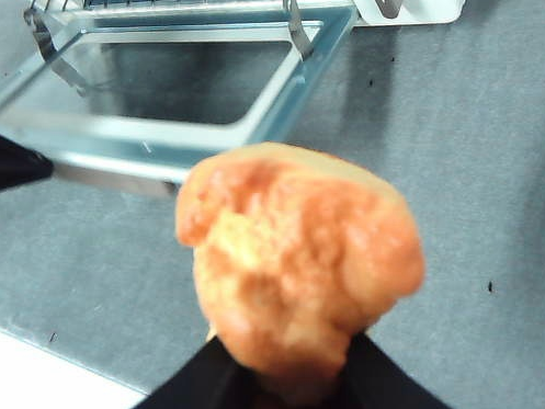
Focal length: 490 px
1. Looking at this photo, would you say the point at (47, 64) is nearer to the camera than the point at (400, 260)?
No.
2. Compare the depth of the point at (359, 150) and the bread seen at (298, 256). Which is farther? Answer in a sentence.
Seen from the camera, of the point at (359, 150) and the bread seen at (298, 256) the further one is the point at (359, 150).
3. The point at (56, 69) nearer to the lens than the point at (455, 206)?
No.
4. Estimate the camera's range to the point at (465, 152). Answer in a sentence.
From the lens, the point at (465, 152) is about 31.0 cm away.
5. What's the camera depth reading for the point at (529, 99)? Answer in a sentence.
From where the picture was taken, the point at (529, 99) is about 30.1 cm away.
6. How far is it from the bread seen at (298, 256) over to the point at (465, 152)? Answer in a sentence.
The segment joining the bread seen at (298, 256) and the point at (465, 152) has a length of 25.8 cm.
